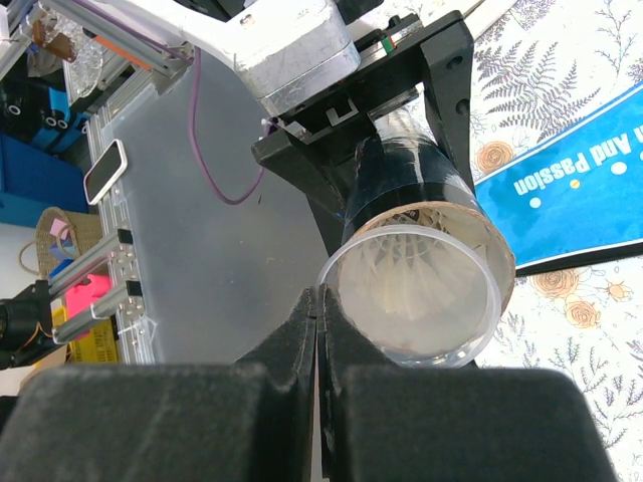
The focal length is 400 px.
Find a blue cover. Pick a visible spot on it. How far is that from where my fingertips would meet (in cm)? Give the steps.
Where the fingertips would meet: at (318, 296), depth: about 14.9 cm
Blue cover: at (568, 200), depth: about 38.8 cm
Ahead = object depth - fingertip depth = 38.8 - 14.9 = 23.9 cm
Right of the fingertips: about 24.6 cm
Down from the fingertips: about -6.4 cm
Distance = sqrt(ahead^2 + right^2 + down^2) = sqrt(23.9^2 + 24.6^2 + (-6.4)^2) = 34.9 cm
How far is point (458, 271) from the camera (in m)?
0.164
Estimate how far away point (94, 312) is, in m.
0.754
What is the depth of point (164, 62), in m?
0.751
